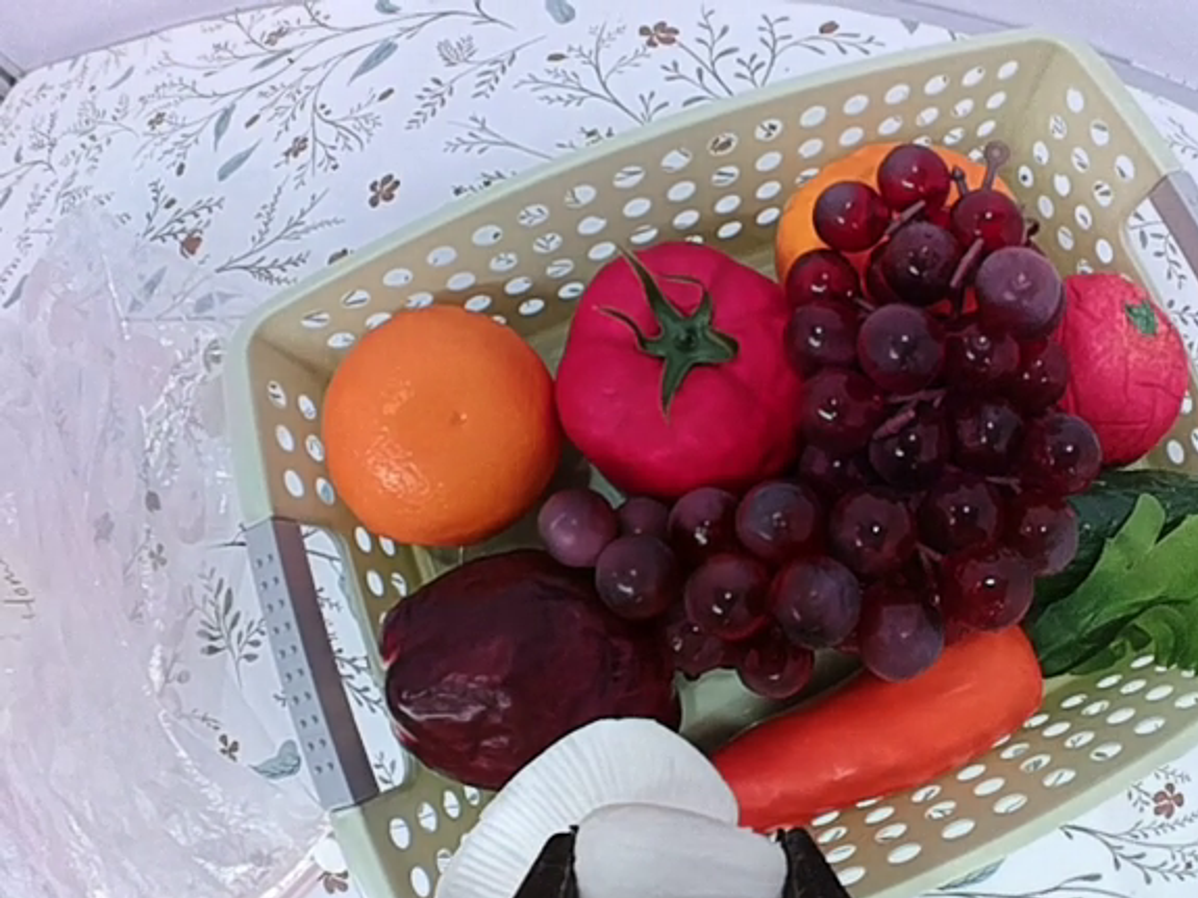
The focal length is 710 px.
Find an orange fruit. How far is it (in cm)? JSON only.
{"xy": [442, 432], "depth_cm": 18.4}
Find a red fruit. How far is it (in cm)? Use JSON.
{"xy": [1121, 344], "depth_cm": 17.1}
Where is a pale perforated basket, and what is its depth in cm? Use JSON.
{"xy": [705, 176], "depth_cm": 20.1}
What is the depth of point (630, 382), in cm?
18.6
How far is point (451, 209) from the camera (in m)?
0.183
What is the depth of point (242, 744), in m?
0.244
